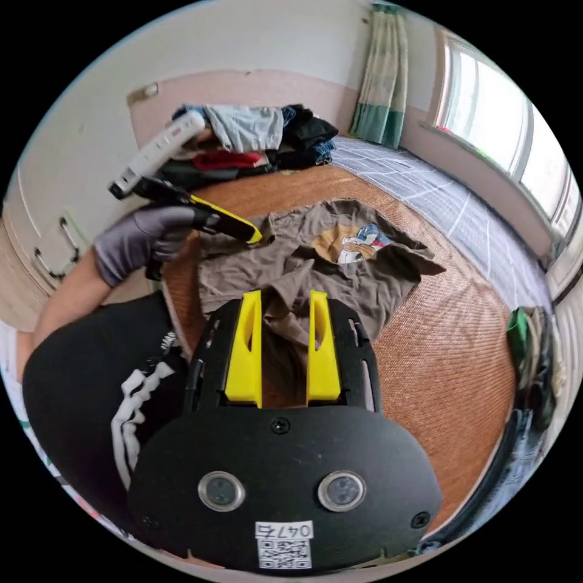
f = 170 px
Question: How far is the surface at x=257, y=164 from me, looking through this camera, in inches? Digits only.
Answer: 20.6

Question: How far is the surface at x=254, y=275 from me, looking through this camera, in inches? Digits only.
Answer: 12.2

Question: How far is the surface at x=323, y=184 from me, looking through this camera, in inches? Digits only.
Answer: 21.3

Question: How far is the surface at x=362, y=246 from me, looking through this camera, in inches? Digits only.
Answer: 14.9

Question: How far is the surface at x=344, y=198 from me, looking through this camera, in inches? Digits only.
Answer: 19.3

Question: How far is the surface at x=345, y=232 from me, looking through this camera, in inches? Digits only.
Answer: 15.8

